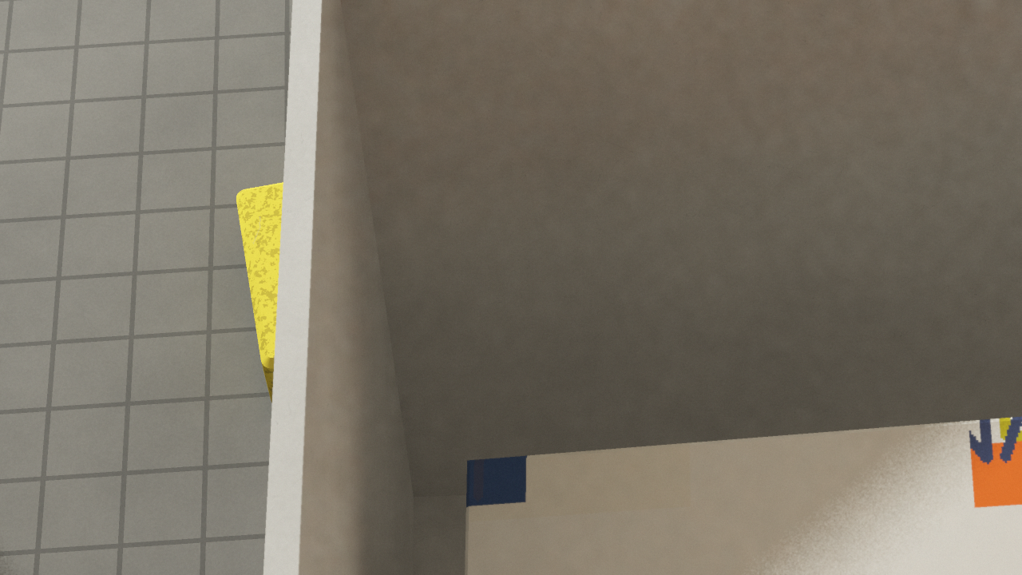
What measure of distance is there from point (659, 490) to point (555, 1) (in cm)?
9.2

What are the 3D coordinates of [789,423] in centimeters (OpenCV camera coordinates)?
(6.9, 3.4, 51.1)

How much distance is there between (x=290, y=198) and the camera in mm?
323

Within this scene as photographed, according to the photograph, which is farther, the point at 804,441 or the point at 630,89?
the point at 630,89

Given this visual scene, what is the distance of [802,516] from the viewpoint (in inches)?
14.03

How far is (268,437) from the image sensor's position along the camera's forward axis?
55.4 centimetres

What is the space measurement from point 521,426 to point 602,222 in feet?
0.285

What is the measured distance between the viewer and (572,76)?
0.400 m

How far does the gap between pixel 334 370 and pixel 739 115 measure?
0.110 meters

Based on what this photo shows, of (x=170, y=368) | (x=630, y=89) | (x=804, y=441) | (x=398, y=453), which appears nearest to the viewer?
(x=804, y=441)

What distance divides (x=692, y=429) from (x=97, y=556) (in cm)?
15.7

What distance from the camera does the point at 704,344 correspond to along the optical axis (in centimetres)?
48.1

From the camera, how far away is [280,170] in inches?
23.78

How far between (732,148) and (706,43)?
0.110ft

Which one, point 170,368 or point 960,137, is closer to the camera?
point 960,137

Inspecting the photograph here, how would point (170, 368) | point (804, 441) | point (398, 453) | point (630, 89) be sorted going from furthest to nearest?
1. point (170, 368)
2. point (398, 453)
3. point (630, 89)
4. point (804, 441)

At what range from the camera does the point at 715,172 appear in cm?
42.6

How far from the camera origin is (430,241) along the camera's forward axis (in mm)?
444

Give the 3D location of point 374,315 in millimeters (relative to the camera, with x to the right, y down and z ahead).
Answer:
(-29, 6, 434)

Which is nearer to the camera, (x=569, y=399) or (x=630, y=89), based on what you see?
(x=630, y=89)

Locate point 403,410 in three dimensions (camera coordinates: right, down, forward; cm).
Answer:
(-2.6, 3.0, 50.2)

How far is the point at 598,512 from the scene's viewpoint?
36.8 centimetres
